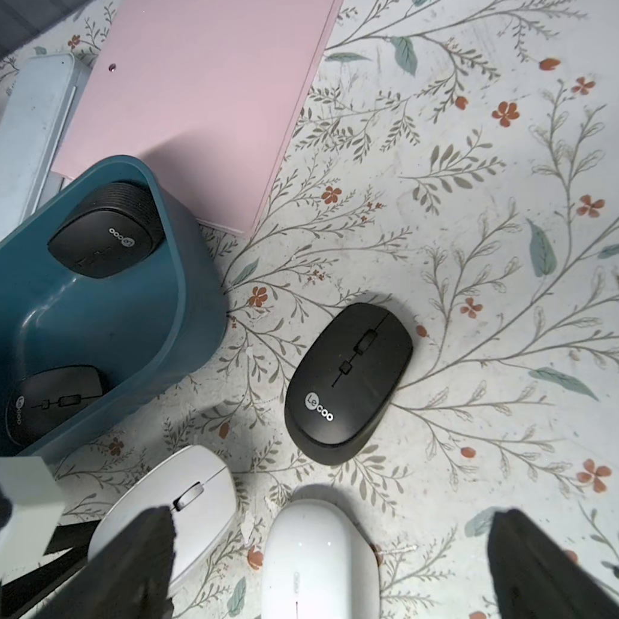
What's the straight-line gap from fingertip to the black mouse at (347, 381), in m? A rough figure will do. 0.14 m
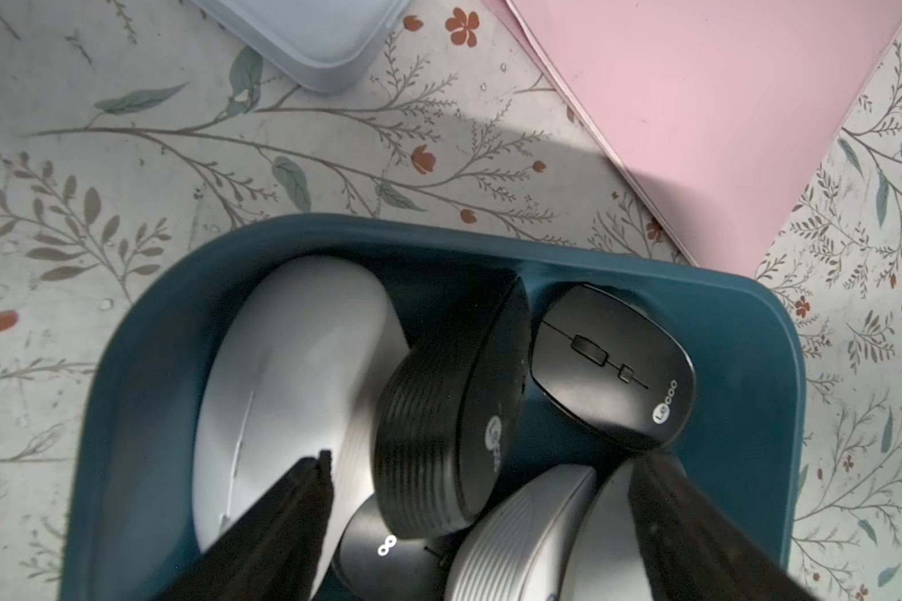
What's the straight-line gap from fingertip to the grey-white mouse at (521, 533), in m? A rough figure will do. 0.06 m
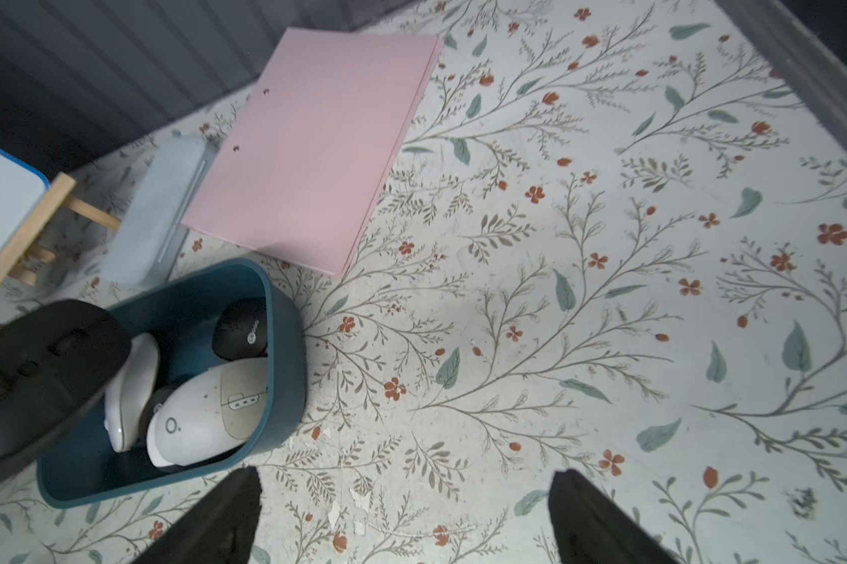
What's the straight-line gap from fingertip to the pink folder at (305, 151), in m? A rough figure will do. 0.40 m
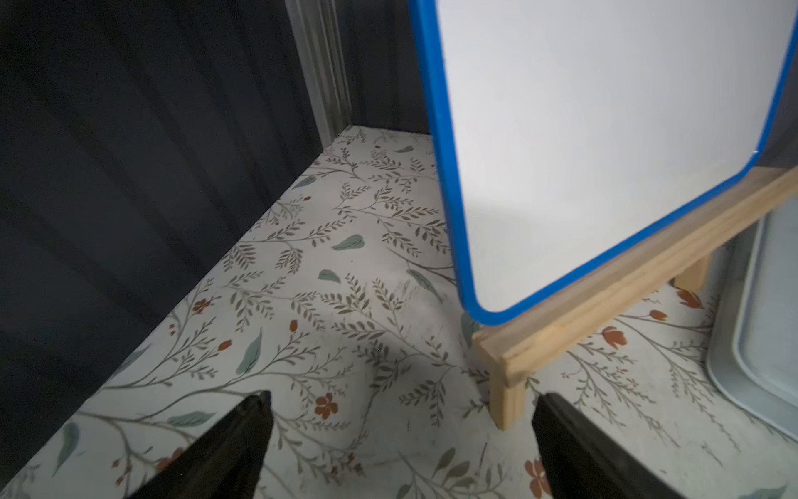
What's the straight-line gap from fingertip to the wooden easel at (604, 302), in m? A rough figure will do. 0.10 m
